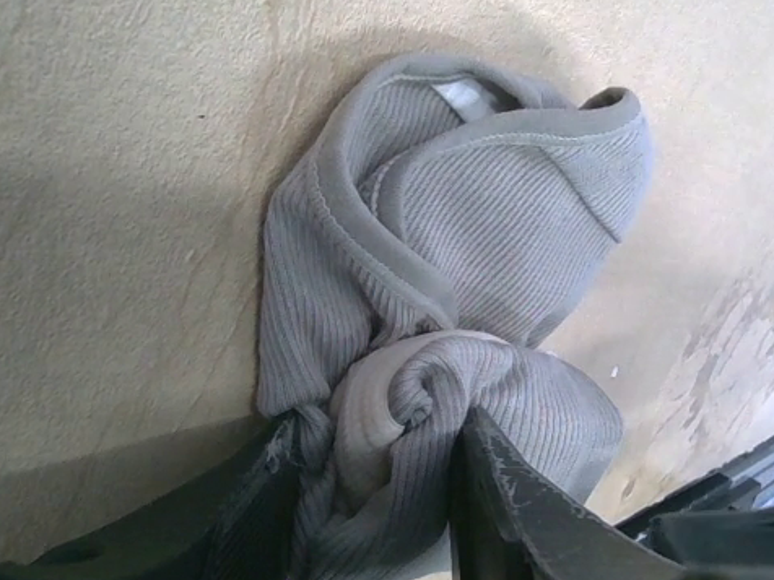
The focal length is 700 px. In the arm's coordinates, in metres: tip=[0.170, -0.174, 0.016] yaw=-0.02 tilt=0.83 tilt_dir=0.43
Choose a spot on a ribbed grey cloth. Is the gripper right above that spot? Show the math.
Ribbed grey cloth: pixel (456, 202)
Spot straight below the gripper: (388, 423)
Error right in the picture ≈ 0.021 m
Error up in the picture ≈ 0.043 m
Picture right, in the arm's axes = (cos(yaw), sin(yaw)) = (cos(-0.02), sin(-0.02)) = (1.000, -0.020)
Picture up, in the arm's axes = (-sin(yaw), cos(yaw)) = (0.020, 1.000)
Move = error right × picture right + error up × picture up = 0.021 × (1.000, -0.020) + 0.043 × (0.020, 1.000) = (0.022, 0.043) m
Target = tip + move = (0.170, -0.174) + (0.022, 0.043) = (0.192, -0.131) m
Distance to move = √(0.022² + 0.043²) = 0.048 m
Lined up (within 0.02 m)? 0.048 ≥ 0.02, so no
